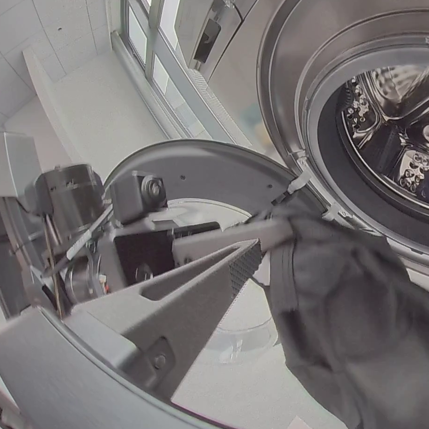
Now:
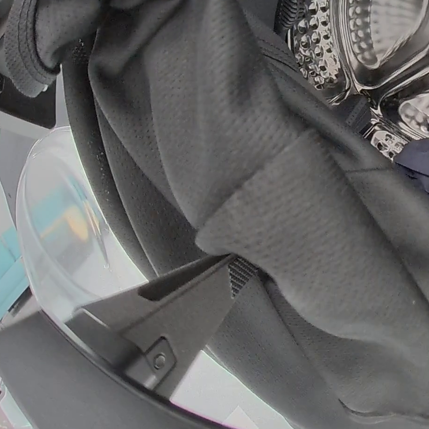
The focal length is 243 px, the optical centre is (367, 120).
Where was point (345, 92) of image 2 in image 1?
[376, 124]
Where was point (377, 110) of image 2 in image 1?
[405, 135]
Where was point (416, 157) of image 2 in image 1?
out of view
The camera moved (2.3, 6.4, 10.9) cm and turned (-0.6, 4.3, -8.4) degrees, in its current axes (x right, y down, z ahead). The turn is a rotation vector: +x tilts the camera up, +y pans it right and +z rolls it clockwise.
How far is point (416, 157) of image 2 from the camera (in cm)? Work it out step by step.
Same point in image 1: out of view, so can't triangulate
Depth ≈ 35.3 cm
